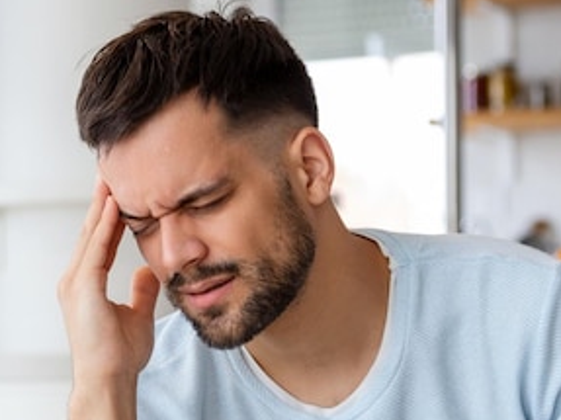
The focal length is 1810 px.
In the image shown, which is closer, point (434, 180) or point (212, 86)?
point (212, 86)

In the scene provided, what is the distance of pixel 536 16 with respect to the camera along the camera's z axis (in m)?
6.99

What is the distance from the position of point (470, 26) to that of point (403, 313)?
5399 mm

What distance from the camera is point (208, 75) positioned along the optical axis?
178 cm

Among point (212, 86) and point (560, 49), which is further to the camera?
point (560, 49)

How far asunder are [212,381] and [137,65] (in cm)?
34

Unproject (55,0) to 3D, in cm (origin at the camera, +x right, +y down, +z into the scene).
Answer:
(-50, -46, 400)

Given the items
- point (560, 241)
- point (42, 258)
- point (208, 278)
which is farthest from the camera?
point (560, 241)

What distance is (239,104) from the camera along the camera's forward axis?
1784 mm

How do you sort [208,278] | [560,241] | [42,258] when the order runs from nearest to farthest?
1. [208,278]
2. [42,258]
3. [560,241]

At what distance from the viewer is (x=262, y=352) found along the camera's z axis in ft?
6.08

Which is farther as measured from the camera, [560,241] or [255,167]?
[560,241]

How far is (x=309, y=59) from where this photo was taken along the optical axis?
746 cm

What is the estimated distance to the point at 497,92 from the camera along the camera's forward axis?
22.2 ft

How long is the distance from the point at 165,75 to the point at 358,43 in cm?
566

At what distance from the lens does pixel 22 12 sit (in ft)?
13.2

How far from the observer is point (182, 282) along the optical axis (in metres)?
1.73

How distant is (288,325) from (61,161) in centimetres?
227

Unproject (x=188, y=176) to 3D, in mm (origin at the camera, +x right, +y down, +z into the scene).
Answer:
(-88, -32, 1732)

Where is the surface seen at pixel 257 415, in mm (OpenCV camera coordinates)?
(-24, 209, 1838)

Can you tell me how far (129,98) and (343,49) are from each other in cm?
568

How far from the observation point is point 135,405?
185cm

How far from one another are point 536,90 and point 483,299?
5103 mm
